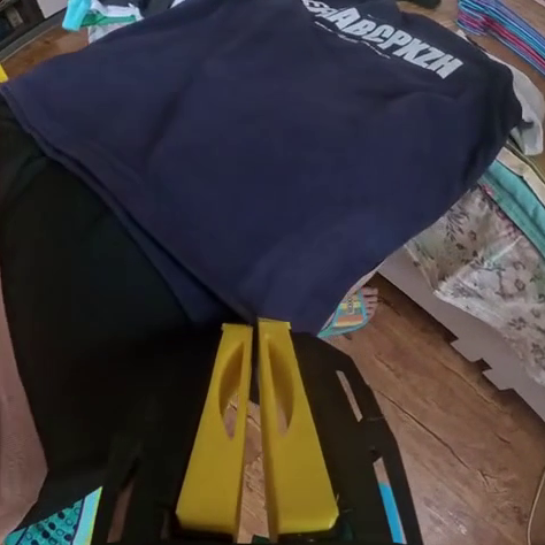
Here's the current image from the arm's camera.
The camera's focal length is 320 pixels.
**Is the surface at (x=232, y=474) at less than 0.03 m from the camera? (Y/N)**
N

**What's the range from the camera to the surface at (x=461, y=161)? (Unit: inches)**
approx. 13.6 in

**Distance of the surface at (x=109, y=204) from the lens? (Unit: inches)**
approx. 7.1 in

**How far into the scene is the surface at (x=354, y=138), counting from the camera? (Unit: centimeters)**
approx. 29.0 cm

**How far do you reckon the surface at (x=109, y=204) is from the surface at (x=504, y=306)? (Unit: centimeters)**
approx. 62.9 cm

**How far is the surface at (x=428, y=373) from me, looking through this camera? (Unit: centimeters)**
approx. 82.3 cm

